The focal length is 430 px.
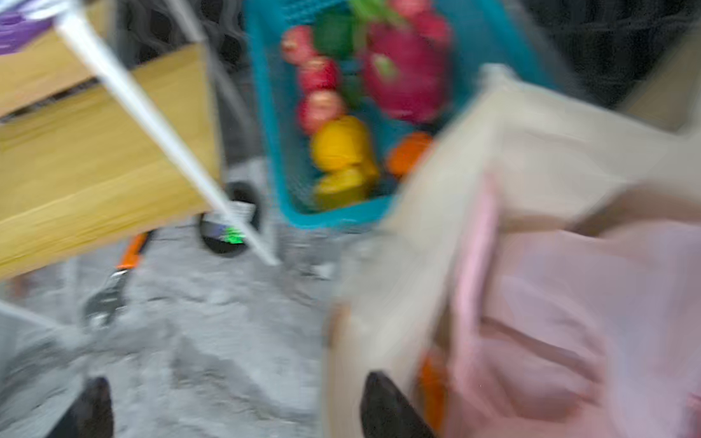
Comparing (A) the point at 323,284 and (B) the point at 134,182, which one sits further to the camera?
(A) the point at 323,284

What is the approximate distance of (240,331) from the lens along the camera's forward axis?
1.544 ft

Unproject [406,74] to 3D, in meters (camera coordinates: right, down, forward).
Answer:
(0.056, -0.145, 0.467)

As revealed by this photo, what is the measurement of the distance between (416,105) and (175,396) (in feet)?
1.287

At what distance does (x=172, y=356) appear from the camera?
1.529 ft

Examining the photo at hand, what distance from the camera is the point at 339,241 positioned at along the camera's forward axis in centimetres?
49.8

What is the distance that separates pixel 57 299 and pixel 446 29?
581 millimetres

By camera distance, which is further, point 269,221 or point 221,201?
point 269,221

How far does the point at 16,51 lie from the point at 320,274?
0.356m

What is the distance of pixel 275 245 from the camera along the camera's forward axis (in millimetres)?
503

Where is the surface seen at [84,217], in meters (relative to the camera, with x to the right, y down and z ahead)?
(-0.247, 0.001, 0.356)

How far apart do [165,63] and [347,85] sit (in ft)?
0.771

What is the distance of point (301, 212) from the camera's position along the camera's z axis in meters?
0.412

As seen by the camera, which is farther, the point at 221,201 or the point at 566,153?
the point at 221,201

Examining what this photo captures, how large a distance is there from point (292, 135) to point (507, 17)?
24.1 centimetres

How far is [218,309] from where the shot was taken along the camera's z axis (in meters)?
0.481

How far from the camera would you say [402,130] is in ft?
1.752

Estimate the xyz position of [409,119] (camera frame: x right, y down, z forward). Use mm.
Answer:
(62, -106, 500)

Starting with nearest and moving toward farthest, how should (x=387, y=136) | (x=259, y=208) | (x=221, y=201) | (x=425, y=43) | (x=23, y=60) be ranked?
1. (x=23, y=60)
2. (x=221, y=201)
3. (x=425, y=43)
4. (x=259, y=208)
5. (x=387, y=136)

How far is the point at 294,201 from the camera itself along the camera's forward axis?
1.348 feet

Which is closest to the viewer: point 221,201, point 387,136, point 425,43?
point 221,201

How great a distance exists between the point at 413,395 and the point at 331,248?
0.250 m

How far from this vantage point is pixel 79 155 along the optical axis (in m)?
0.383
